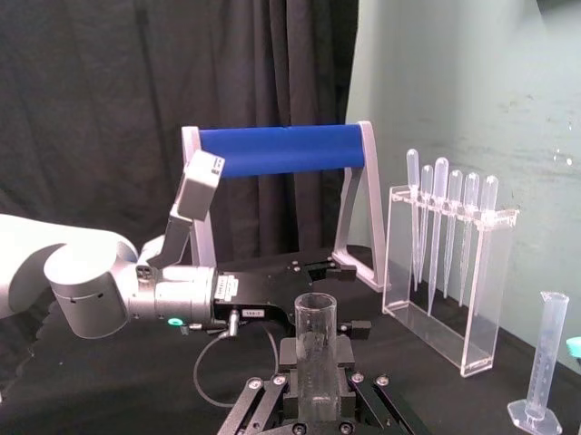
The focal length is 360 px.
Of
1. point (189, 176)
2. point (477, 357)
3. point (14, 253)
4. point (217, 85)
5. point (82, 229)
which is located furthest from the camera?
point (217, 85)

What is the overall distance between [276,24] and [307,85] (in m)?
0.198

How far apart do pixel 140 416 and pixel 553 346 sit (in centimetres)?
40.4

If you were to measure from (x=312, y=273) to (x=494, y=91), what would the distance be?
65.7 centimetres

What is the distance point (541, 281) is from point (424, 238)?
1.369 ft

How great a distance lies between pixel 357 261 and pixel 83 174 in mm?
889

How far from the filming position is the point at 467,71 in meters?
0.828

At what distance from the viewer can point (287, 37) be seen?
88.2 cm

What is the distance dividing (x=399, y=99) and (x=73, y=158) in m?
1.001

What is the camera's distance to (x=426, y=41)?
94.1cm

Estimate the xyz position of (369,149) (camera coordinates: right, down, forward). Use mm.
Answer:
(124, -123, 590)

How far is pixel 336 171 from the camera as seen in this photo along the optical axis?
908mm

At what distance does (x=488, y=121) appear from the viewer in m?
0.792

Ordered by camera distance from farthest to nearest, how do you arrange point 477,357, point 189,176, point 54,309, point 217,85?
1. point 217,85
2. point 54,309
3. point 477,357
4. point 189,176

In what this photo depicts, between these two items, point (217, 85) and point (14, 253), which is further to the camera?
point (217, 85)

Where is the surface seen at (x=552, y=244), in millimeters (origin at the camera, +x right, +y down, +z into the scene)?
(504, 41, 691)

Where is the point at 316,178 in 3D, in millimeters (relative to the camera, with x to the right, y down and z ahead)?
(55, -110, 890)

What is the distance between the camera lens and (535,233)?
72.2 centimetres

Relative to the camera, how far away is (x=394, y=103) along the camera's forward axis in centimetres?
110.3

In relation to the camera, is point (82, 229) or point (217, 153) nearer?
point (82, 229)

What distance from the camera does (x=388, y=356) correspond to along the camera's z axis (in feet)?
1.460

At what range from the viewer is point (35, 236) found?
35.6 cm

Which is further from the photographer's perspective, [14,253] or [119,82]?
[119,82]
